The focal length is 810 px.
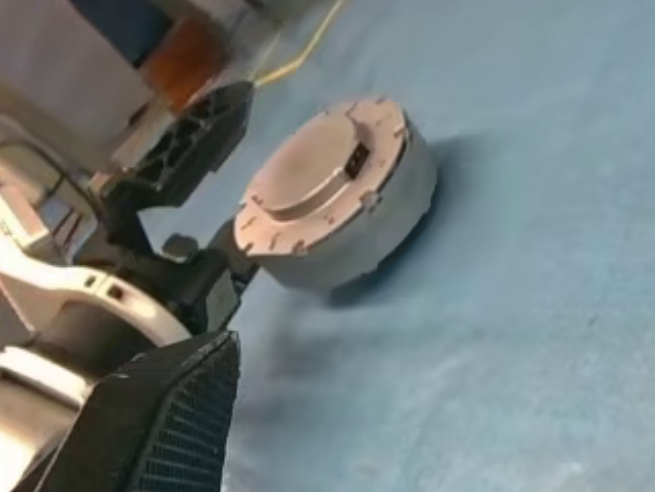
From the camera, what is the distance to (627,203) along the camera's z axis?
27.7 centimetres

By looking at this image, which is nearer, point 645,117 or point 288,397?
point 645,117

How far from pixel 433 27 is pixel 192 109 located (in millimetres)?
235

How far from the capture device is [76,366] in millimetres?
290

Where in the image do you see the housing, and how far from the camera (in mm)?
(337, 194), 349 mm

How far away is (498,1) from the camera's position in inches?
18.88

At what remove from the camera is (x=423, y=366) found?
11.96 inches

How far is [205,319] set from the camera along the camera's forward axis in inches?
12.85

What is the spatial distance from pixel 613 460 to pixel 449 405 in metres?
0.075

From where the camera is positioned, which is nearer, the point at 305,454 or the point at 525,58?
the point at 305,454

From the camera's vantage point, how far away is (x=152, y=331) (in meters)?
0.298

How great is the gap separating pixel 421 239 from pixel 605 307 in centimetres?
13.3

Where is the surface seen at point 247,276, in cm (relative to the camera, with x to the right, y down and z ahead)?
(-3.5, 1.4, 37.3)

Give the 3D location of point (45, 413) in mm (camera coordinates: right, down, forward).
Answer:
(-94, 57, 279)

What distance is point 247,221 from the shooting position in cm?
37.8

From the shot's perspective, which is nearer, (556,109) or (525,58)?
(556,109)

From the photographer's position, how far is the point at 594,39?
0.367 meters

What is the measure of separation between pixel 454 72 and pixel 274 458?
24.3 cm
